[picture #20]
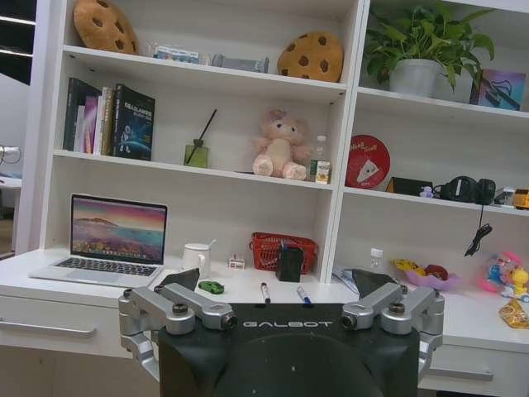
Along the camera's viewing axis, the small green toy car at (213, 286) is 89 cm out.
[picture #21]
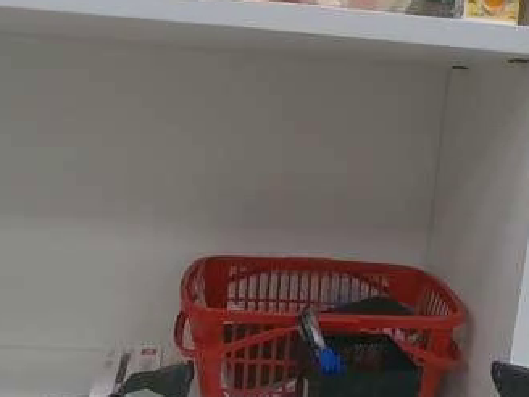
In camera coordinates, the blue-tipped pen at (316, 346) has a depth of 45 cm.
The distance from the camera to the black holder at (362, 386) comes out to 41 cm.
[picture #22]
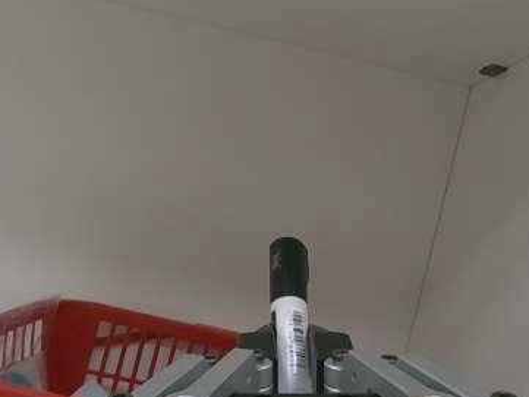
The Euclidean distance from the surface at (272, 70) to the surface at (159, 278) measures 17 cm.
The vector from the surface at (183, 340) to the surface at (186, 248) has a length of 6 cm.
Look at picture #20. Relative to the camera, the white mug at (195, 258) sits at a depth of 99 cm.
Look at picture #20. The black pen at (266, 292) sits 93 cm from the camera.
